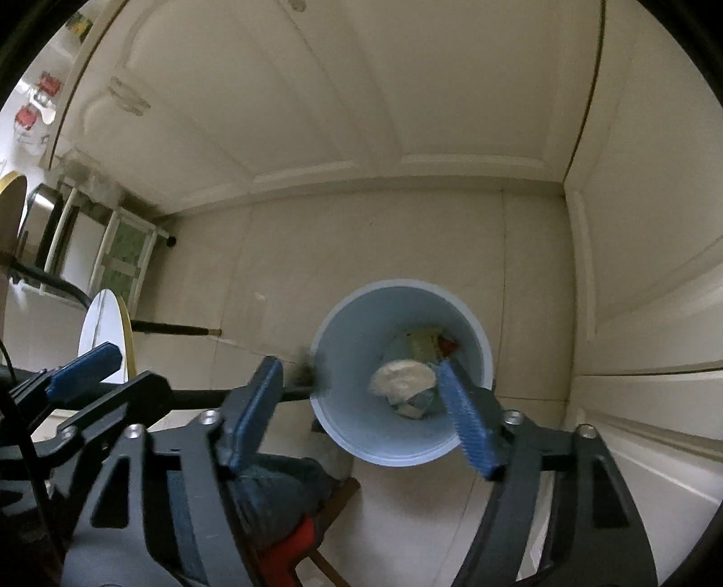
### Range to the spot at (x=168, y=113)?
0.439 metres

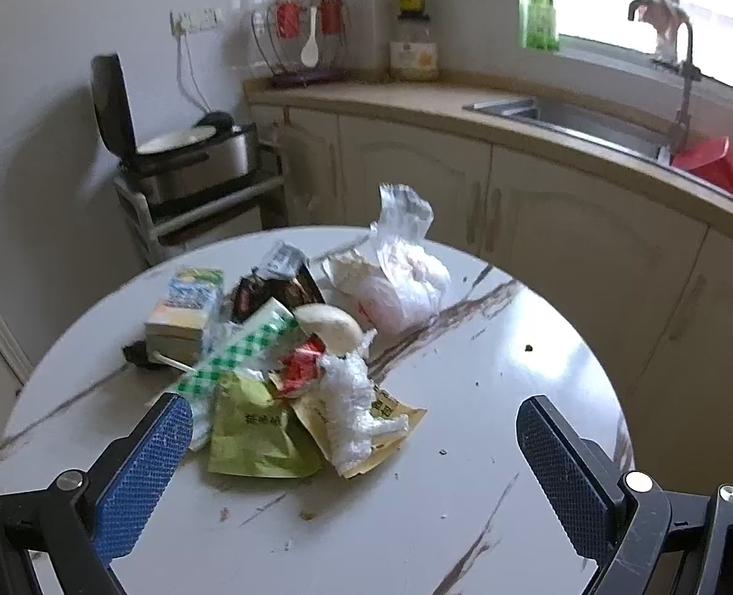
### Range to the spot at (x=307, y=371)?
0.287 metres

